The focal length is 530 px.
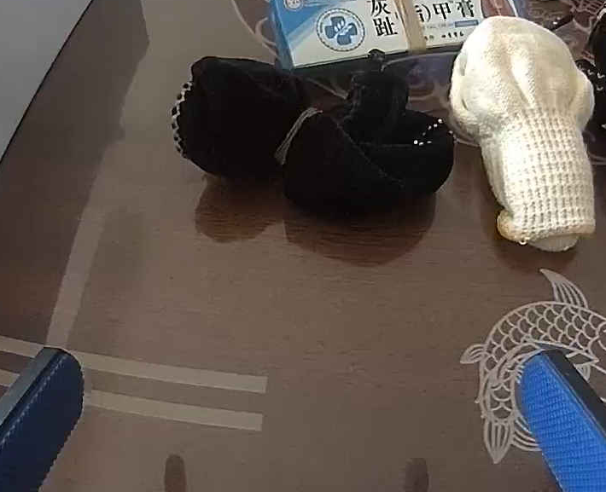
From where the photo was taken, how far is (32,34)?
23.7 centimetres

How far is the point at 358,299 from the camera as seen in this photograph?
0.631 ft

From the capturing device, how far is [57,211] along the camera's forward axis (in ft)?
0.693

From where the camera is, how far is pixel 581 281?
196mm

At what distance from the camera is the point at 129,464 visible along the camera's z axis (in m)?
0.157

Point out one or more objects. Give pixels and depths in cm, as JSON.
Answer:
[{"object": "cream knit glove", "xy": [533, 124], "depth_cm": 19.5}, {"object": "blue-and-white medicine box", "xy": [387, 22], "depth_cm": 24.1}, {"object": "black velvet bow", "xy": [311, 137], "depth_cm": 19.1}]

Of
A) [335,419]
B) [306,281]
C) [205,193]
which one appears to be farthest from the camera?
[205,193]

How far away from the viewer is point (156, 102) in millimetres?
248

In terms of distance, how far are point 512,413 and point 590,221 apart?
8.3 cm

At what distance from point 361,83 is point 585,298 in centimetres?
12.6

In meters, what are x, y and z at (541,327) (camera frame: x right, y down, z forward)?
(0.091, 0.033, 0.185)

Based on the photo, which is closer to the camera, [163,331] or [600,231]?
[163,331]

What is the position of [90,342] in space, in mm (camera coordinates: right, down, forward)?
(-78, 36, 180)

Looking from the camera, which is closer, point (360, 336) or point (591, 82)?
point (360, 336)

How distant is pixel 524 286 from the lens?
19.5cm

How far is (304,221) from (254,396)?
2.91 inches

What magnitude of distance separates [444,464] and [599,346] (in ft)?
0.259

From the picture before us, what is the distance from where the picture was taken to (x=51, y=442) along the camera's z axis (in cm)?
9.5
